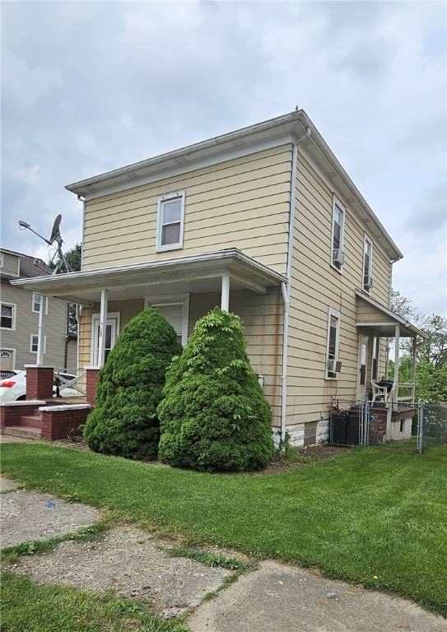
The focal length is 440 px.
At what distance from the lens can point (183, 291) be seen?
9680 mm

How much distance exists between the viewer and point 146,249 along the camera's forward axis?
34.9ft

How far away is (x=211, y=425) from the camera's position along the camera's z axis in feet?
20.9

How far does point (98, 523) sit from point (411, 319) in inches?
1021

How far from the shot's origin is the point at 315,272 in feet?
32.8

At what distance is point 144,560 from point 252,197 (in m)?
7.33

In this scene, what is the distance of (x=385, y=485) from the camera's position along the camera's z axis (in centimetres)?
608

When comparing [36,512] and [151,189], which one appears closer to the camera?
[36,512]

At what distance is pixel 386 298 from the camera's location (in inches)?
652

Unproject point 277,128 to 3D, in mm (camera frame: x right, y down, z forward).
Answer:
(1063, -3663, 8516)

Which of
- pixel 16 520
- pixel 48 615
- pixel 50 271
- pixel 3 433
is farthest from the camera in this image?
pixel 50 271

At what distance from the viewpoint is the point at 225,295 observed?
7.37 metres

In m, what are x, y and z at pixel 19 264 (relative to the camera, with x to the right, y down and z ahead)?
(-11.59, -2.92, 24.72)

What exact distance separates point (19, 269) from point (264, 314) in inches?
810

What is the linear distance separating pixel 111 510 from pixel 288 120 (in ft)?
23.7

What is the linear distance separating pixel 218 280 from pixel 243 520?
4.96m

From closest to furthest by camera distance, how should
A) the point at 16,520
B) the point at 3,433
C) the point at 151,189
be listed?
the point at 16,520
the point at 3,433
the point at 151,189

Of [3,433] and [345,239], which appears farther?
[345,239]

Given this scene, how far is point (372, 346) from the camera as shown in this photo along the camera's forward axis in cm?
1430

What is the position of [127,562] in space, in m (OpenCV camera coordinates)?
(-0.72, 1.86, 3.28)

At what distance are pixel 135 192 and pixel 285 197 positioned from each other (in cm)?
433

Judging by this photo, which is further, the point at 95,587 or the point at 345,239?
the point at 345,239

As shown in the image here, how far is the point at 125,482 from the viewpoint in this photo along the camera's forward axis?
17.6ft
